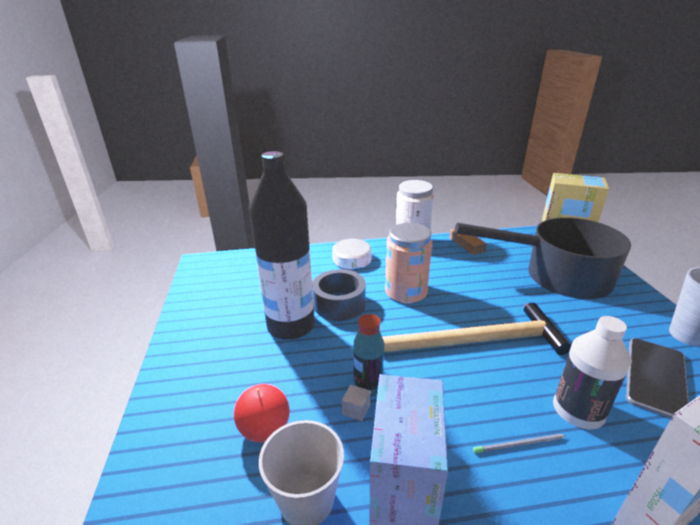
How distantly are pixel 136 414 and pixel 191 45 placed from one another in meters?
1.200

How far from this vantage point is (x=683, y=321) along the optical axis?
70.8 cm

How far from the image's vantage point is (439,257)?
0.969 metres

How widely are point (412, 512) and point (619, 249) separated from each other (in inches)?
28.58

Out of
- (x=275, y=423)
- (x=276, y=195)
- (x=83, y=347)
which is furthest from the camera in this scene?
(x=83, y=347)

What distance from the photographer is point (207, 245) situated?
9.098ft

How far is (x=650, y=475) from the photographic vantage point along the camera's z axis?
416 mm

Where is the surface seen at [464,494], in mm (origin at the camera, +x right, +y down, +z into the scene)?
(135, 274, 506)

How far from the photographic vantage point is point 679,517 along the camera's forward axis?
40.5 cm

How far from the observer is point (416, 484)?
0.359 metres

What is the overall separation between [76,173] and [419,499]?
2741mm

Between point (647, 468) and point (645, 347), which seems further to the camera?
point (645, 347)

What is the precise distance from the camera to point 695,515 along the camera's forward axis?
47.3cm

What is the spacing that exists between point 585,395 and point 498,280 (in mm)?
360

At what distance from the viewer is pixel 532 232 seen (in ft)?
3.502

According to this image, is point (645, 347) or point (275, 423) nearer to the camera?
point (275, 423)

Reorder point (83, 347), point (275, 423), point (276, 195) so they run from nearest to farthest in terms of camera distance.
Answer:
point (275, 423)
point (276, 195)
point (83, 347)

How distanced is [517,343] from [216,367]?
1.639 ft

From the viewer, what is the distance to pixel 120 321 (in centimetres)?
212.2

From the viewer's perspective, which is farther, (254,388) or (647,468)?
(254,388)

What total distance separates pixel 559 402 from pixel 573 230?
466mm

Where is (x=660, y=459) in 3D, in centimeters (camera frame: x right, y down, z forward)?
(29.1, 18.5, 40.3)

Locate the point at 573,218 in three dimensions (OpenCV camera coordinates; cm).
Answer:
(47.8, -9.4, 91.7)
